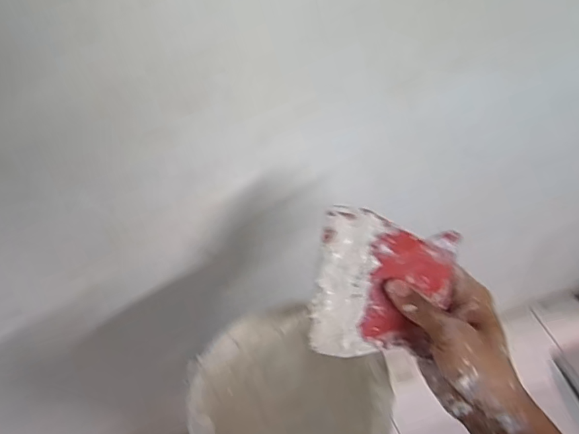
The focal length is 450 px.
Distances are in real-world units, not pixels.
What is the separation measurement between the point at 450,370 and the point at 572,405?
1.374m

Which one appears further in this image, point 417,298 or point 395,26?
point 395,26

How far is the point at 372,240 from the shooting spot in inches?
14.86

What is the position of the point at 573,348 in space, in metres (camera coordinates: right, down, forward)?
(0.882, 0.423, 1.531)

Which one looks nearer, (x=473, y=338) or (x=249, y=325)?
(x=473, y=338)

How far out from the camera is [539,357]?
1.480m

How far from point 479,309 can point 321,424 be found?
21.2 centimetres

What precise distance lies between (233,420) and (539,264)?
127.0 cm

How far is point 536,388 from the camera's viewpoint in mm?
1472

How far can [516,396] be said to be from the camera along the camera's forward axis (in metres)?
0.333

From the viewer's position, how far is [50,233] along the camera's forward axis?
0.491 meters

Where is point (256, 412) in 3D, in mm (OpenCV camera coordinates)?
(-36, 212, 470)

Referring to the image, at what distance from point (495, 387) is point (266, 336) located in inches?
9.22

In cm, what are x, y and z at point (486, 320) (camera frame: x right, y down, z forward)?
(14.3, 7.8, 35.3)

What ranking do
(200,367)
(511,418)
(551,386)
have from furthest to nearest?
(551,386) → (200,367) → (511,418)

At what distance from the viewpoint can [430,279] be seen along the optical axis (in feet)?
1.231

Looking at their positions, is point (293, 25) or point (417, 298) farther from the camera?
point (293, 25)

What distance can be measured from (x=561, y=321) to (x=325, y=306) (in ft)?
4.922

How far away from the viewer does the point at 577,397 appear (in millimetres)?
1412

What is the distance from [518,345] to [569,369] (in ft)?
0.465

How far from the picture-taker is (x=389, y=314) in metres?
0.379

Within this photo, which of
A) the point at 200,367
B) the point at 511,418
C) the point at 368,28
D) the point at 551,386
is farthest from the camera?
the point at 551,386

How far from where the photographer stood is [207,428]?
1.302 feet
